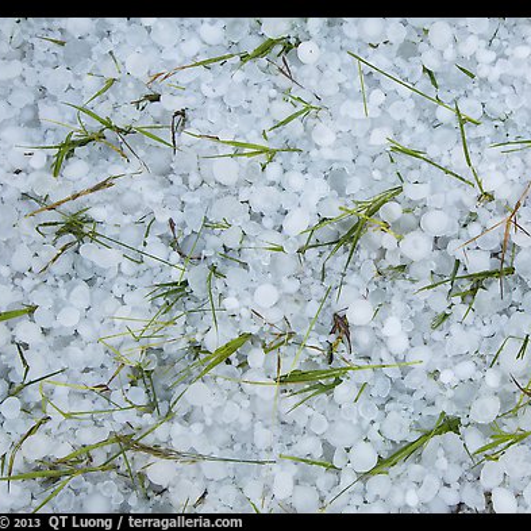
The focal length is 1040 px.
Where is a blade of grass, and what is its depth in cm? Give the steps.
Location: (410, 87)
Endpoints: (347, 53), (478, 123)
Size in pixels = √((478 − 347)² + (123 − 53)²) = 149 px
Physical size ≈ 9.7 cm
Distance from the camera = focal length × physical size / size in pixels = 1040 × 9.7 / 149 = 67.7 cm
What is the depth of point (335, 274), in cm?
68.7
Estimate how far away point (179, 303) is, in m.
0.691
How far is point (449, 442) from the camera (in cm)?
68.0
